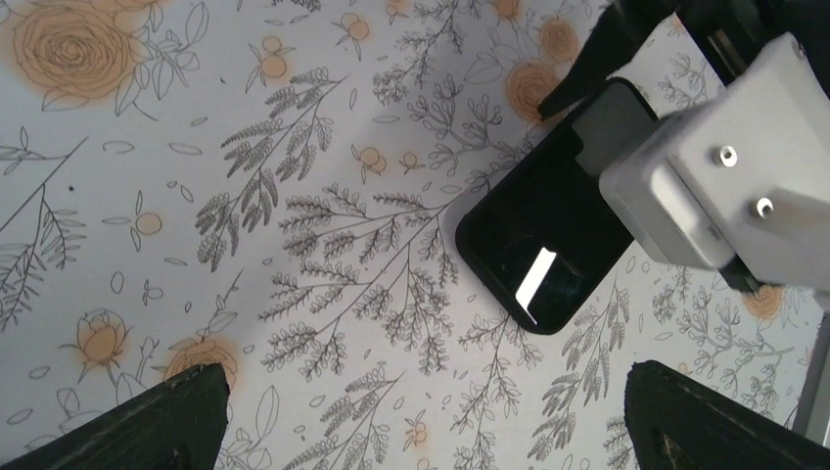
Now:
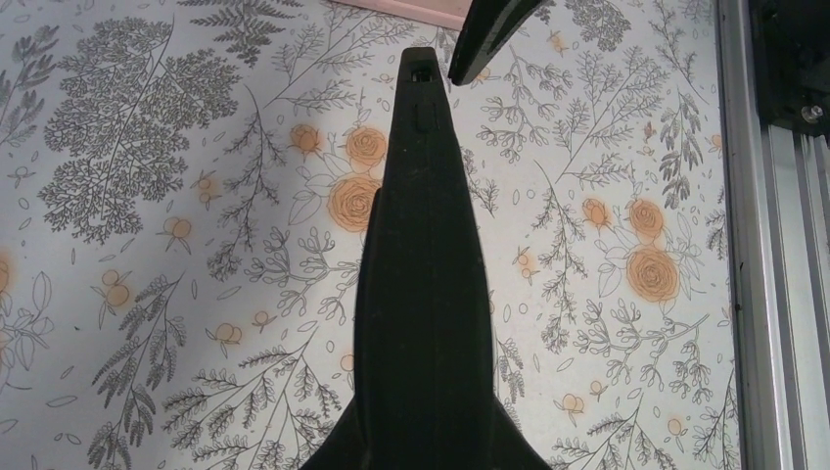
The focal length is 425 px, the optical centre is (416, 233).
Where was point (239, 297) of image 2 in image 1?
[394, 128]
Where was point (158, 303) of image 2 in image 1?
[312, 94]
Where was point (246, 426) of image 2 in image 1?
[361, 261]
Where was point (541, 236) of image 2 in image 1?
hidden
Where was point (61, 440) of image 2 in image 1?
[173, 188]
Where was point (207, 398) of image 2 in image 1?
[332, 214]
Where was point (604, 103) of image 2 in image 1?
hidden
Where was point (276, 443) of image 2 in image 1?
[386, 291]
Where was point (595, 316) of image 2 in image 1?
[702, 304]
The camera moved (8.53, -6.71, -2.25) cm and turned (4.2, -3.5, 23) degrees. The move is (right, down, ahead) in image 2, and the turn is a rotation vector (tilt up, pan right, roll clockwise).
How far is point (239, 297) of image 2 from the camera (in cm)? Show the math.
Same point in image 1: (394, 128)
Lens distortion: small
Corrected for the turn = (394, 128) rotated by (-4.2, 3.5, -23) degrees = (387, 172)
Disparity in x = 387 - 239 = 148 px
Pixels from centre = 387 - 416 = -29 px
Depth = (focal length · move right - pixels from centre · move ahead) / disparity = (425 · 8.53 - (-29) · (-2.25)) / 148 = (3625.25 - 65.25) / 148 = 3560 / 148 = 24.1 cm
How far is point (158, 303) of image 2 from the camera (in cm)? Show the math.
Same point in image 1: (312, 94)
Lens distortion: small
Corrected for the turn = (312, 94) rotated by (-4.2, 3.5, -23) degrees = (302, 173)
Disparity in x = 302 - 158 = 144 px
Pixels from centre = 302 - 416 = -114 px
Depth = (focal length · move right - pixels from centre · move ahead) / disparity = (425 · 8.53 - (-114) · (-2.25)) / 144 = (3625.25 - 256.5) / 144 = 3368.75 / 144 = 23.4 cm
